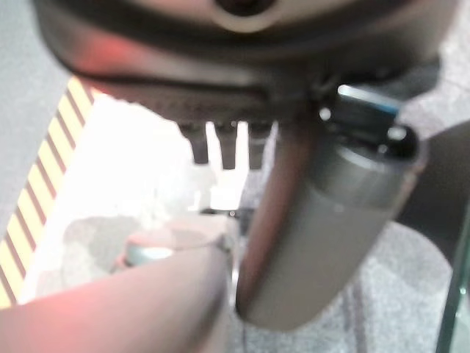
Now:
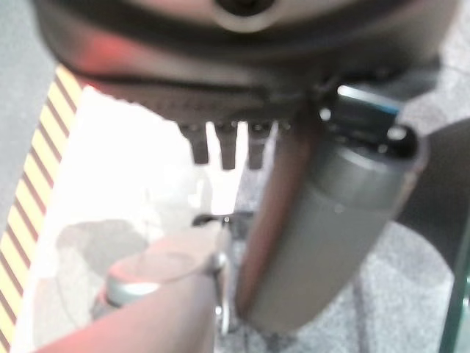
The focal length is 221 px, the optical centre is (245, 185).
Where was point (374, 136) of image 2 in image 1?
on the gripper
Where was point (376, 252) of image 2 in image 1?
[376, 256]
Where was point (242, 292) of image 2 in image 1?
on the gripper
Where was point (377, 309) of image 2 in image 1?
[376, 314]
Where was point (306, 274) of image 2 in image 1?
on the gripper
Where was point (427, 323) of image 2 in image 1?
[425, 330]
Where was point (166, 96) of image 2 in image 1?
on the gripper
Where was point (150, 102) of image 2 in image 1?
on the gripper
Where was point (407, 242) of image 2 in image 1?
[408, 248]
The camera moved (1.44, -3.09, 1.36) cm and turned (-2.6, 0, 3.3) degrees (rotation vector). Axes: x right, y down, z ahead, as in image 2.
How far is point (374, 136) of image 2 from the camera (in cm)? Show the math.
Same point in image 1: it moves with the camera, so can't triangulate
Depth by eye ≈ 5.2 cm
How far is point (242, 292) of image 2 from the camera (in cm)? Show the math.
Same point in image 1: it moves with the camera, so can't triangulate
Depth by eye ≈ 8.4 cm
